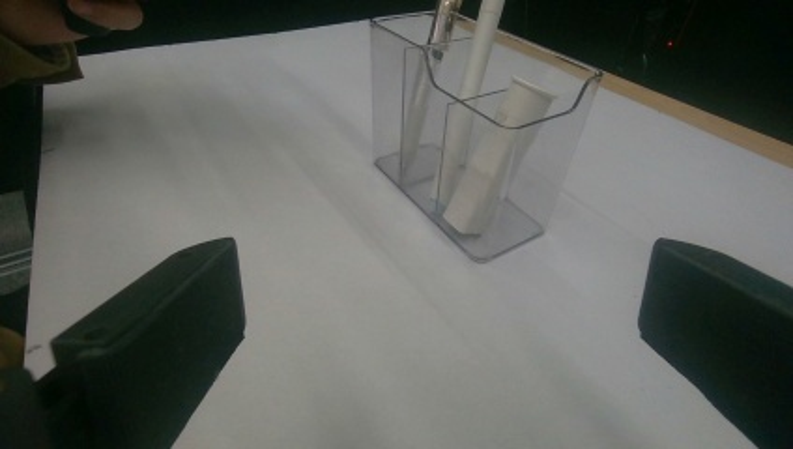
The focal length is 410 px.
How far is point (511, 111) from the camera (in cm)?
23.2
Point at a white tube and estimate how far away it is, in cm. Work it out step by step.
Position in the image: (470, 212)
Endpoints: (460, 230), (533, 87)
Span in the image = sqrt((533 - 460)**2 + (230 - 87)**2) = 161 px
Real span ~ 8.9 cm
Distance from the camera = focal length * real span / span in the image = 410 * 8.9 / 161 = 22.7 cm
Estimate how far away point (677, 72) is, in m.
1.753
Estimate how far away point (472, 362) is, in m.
0.188
